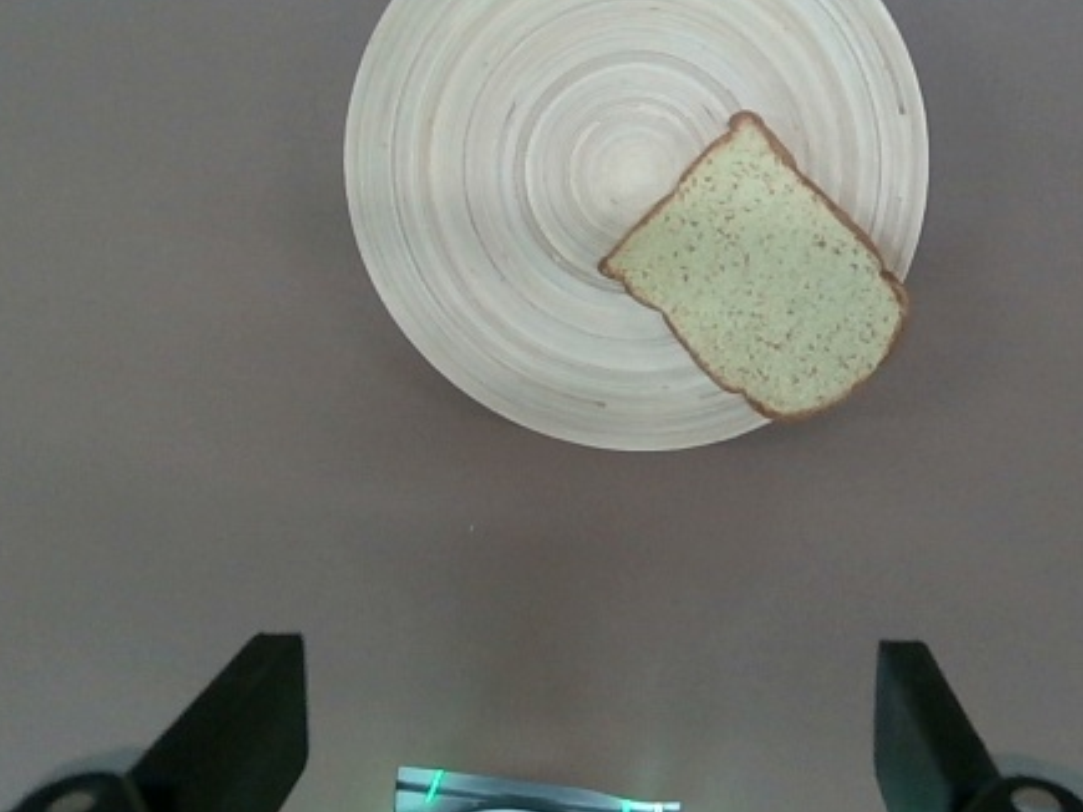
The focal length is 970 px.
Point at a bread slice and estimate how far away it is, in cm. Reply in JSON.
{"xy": [785, 305], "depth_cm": 50.2}
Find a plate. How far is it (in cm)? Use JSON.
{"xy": [581, 38], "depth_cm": 49.9}
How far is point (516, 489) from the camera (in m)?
0.594
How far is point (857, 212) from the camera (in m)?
0.504
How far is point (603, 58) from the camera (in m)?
0.504
